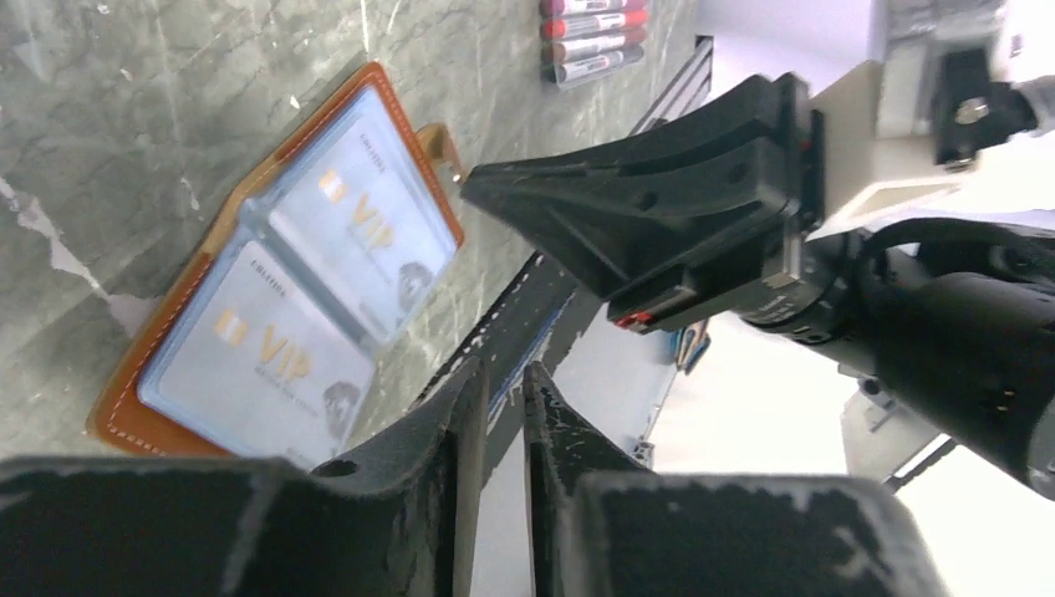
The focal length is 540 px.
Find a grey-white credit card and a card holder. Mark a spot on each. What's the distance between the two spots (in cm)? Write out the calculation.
Grey-white credit card: pixel (258, 376), depth ≈ 17.5 cm
Card holder: pixel (258, 292), depth ≈ 17.4 cm
Gap across the image ≈ 2.7 cm
Depth gap = 17.5 - 17.4 = 0.1 cm
Distance = √(gap across the image² + depth gap²) = √(2.7² + 0.1²) = 2.7 cm
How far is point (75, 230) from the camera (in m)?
0.140
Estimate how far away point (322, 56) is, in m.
0.192
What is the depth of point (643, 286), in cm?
22.1
